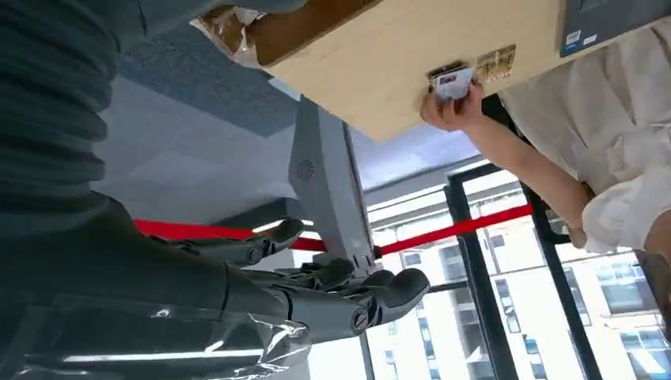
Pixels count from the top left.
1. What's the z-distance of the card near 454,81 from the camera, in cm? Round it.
about 54 cm
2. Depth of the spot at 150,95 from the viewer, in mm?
about 1656 mm
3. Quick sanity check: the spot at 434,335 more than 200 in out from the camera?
no
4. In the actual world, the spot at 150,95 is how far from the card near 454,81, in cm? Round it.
about 159 cm
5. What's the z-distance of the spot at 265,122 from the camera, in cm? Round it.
about 208 cm
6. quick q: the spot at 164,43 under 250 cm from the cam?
yes
